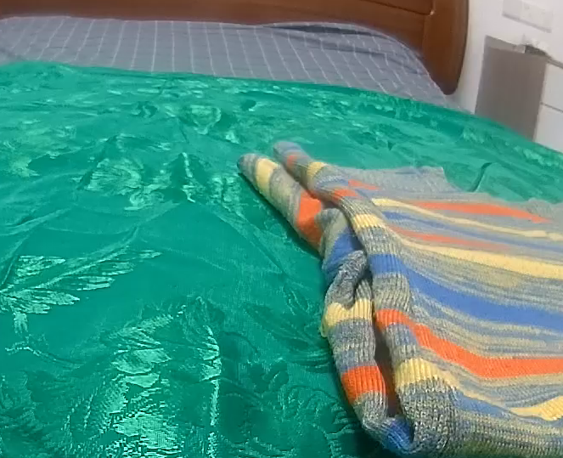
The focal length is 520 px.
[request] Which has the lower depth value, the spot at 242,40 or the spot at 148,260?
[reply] spot at 148,260
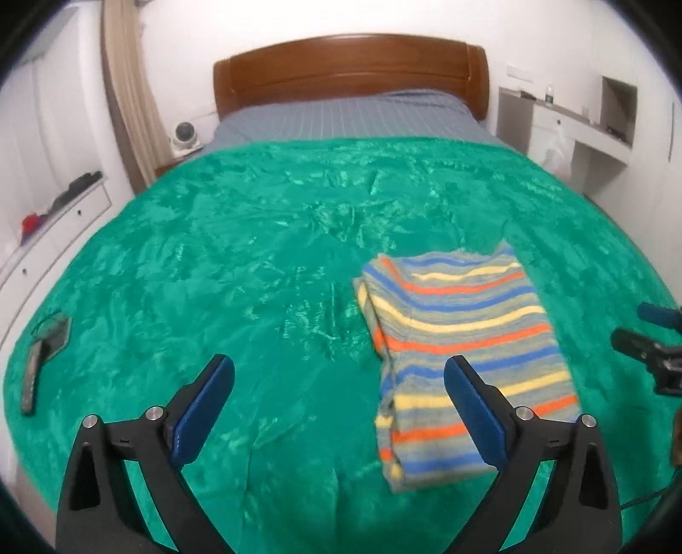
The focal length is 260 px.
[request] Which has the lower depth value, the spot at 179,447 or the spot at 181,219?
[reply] spot at 179,447
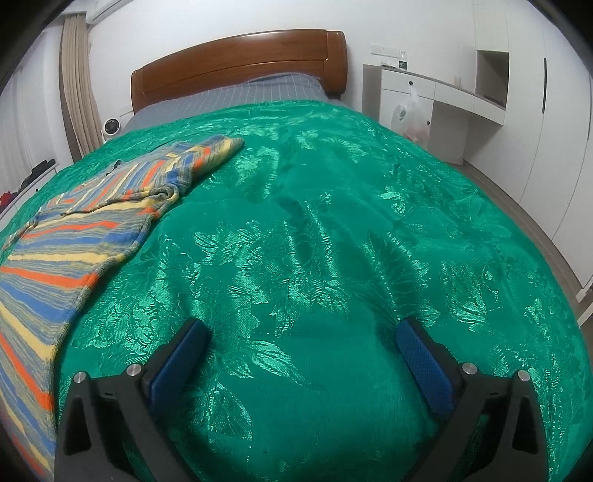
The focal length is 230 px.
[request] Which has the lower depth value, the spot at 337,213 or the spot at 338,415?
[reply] spot at 338,415
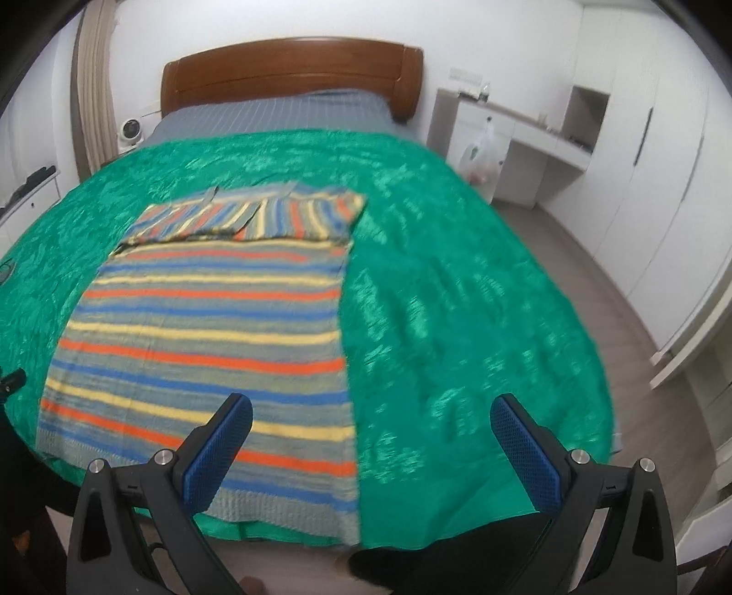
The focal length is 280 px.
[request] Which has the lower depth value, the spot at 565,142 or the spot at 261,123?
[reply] spot at 261,123
